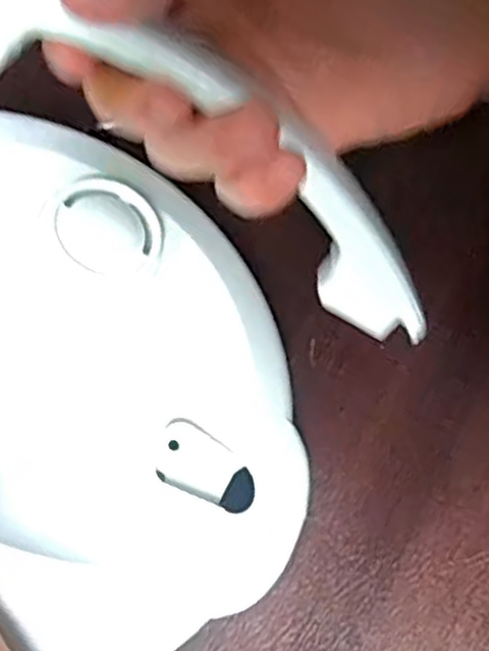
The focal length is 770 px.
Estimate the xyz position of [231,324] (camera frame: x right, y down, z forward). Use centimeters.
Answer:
(-0.4, 0.0, 28.9)

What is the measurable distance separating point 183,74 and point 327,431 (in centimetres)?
16.0

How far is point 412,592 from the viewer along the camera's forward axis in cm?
28.4

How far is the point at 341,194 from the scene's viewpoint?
215mm

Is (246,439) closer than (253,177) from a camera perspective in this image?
No

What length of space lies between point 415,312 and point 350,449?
9.1 cm

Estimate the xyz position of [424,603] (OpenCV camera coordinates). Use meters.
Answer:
(0.069, 0.106, 0.282)

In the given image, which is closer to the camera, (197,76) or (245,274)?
(197,76)

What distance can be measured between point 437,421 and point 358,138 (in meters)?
0.132

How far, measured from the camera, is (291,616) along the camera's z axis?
0.285 meters

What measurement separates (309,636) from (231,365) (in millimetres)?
107

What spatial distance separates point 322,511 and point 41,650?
0.398 feet

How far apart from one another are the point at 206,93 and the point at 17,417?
0.119m

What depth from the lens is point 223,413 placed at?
0.913 ft

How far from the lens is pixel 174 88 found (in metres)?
0.202

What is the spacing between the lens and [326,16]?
20.1 cm

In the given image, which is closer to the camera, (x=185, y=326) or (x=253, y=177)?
(x=253, y=177)

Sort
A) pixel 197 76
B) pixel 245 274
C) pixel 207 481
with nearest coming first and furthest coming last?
pixel 197 76, pixel 207 481, pixel 245 274

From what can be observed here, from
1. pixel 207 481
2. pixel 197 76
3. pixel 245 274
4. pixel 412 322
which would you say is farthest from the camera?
pixel 245 274

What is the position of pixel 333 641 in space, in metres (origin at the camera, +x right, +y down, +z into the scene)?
(0.034, 0.119, 0.280)

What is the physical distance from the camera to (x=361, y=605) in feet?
0.932

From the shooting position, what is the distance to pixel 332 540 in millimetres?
295

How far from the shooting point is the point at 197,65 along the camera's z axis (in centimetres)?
19.9
